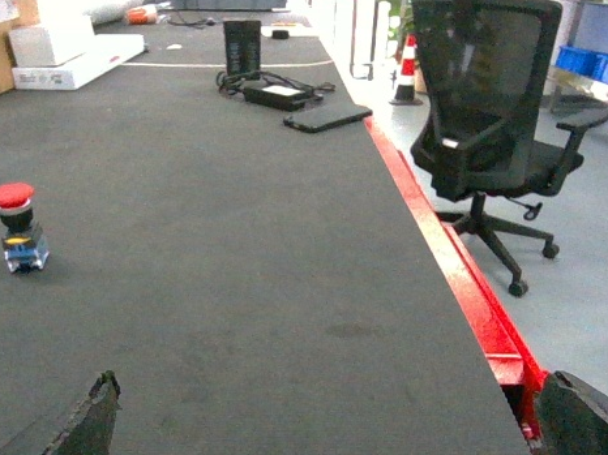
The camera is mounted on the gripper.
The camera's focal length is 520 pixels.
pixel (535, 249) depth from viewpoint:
222.5 cm
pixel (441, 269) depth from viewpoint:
53.5 cm
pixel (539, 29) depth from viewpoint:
153.0 cm
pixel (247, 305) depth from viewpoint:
45.9 cm
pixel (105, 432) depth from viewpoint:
9.0 cm
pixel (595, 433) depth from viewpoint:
8.4 cm
